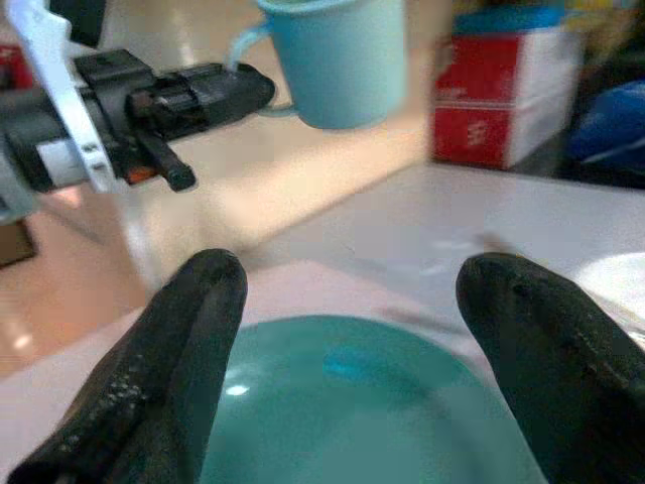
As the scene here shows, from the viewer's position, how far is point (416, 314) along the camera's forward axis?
34.7 centimetres

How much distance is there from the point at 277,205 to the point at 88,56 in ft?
1.138

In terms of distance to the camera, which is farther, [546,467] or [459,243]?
[459,243]

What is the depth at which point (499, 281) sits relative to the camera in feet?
0.274

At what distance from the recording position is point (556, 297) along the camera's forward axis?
0.072m

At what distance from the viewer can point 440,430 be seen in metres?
0.215

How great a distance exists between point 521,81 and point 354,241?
1.544 ft

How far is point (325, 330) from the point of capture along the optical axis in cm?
28.3

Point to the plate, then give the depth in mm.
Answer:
(343, 412), 244 mm

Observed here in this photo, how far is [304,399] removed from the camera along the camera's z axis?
0.843 feet

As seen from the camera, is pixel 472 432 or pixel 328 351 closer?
pixel 472 432

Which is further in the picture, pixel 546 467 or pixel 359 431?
pixel 359 431

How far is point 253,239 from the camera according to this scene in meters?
0.520

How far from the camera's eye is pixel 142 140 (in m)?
0.202

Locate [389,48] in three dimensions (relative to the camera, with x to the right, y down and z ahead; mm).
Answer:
(35, -101, 218)

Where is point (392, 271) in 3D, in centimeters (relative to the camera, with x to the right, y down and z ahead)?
(7.1, 3.5, 42.2)

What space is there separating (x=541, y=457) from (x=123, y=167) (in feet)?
0.678

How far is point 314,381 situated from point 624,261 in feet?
0.791
